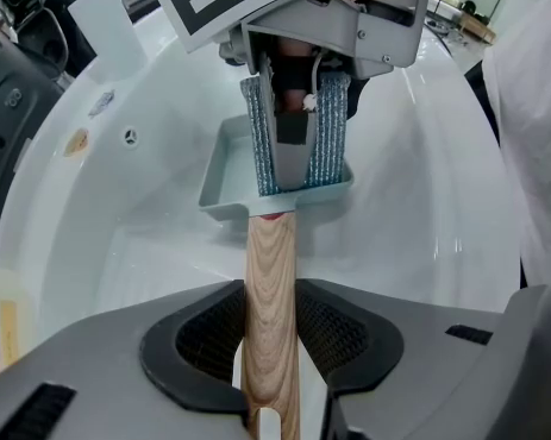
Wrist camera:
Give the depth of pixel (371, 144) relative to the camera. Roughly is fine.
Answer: Looks like 8 inches.
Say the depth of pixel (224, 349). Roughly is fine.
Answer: The depth is 4 inches.
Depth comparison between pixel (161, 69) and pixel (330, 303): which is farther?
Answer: I'd go with pixel (161, 69).
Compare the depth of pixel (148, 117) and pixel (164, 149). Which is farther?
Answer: Pixel (164, 149), it's more distant.
